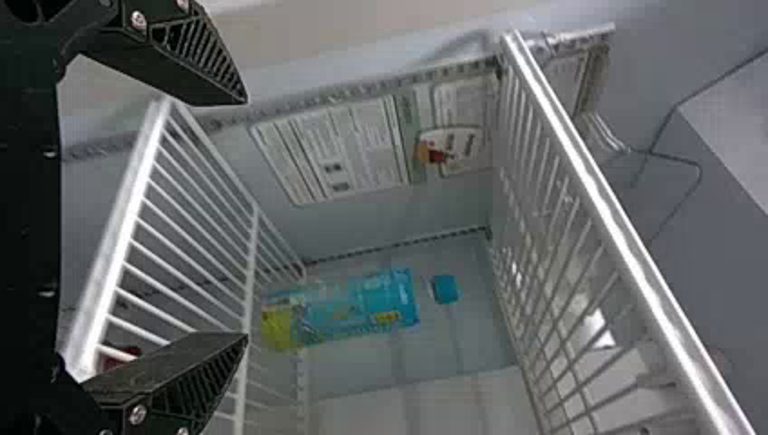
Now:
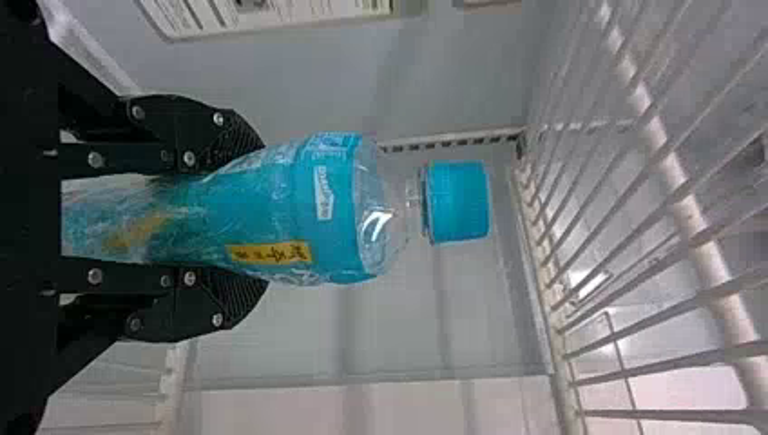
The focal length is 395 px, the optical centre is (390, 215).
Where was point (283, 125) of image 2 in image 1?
[349, 237]
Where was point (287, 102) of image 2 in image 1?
[353, 226]
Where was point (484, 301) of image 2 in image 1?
[478, 328]
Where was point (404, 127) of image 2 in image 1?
[418, 230]
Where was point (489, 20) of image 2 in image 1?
[458, 181]
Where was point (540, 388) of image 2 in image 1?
[514, 373]
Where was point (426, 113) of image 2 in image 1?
[430, 222]
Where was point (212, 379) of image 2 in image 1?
[322, 394]
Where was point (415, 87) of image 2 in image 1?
[423, 211]
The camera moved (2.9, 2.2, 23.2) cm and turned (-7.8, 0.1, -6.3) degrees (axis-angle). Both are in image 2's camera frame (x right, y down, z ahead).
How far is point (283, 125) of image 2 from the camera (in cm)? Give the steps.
Match in image 1: (349, 237)
Lens distortion: small
Without the rotation = (349, 237) rotated by (7.8, -0.1, 6.3) degrees = (349, 179)
Shift in x = 349 - 283 = 66 px
Pixels from centre = 349 - 390 = -41 px
Depth = (focal length * move right - pixels from centre * move ahead) / shift = (395 * 2.9 - (-41) * 23.2) / 66 = (1145.5 - (-951.2)) / 66 = 2096.7 / 66 = 31.8 cm
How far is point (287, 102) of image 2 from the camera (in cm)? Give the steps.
Match in image 1: (353, 226)
Lens distortion: small
Without the rotation = (353, 226) rotated by (7.8, -0.1, 6.3) degrees = (354, 168)
Shift in x = 354 - 287 = 67 px
Pixels from centre = 354 - 390 = -36 px
Depth = (focal length * move right - pixels from centre * move ahead) / shift = (395 * 2.9 - (-36) * 23.2) / 67 = (1145.5 - (-835.2)) / 67 = 1980.7 / 67 = 29.6 cm
